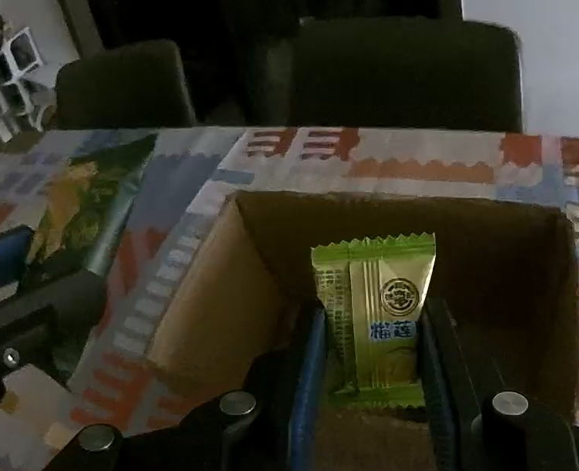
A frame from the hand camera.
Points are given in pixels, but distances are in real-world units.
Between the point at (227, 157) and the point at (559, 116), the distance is 1094mm.
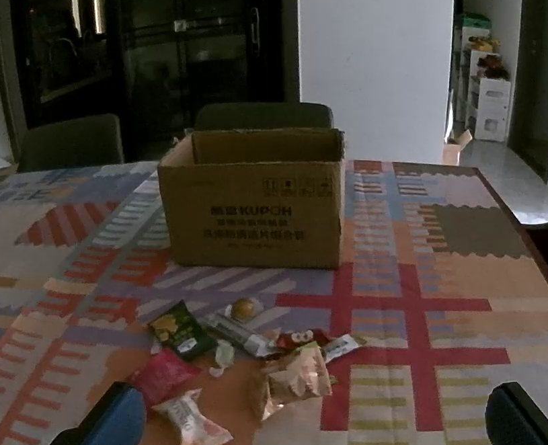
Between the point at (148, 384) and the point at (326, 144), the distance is 409mm.
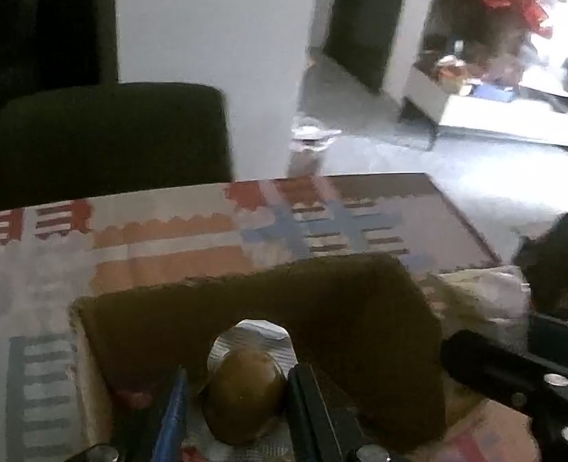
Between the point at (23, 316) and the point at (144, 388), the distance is 174mm.
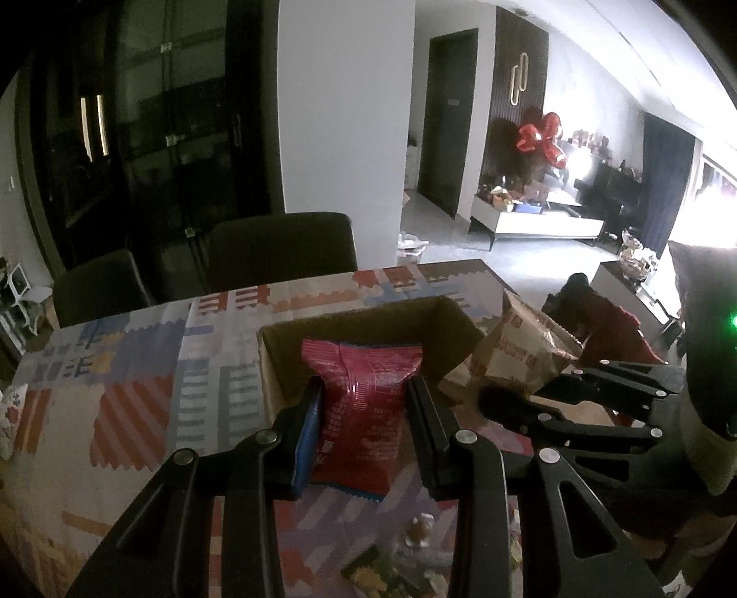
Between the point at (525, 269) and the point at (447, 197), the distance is 1298mm.
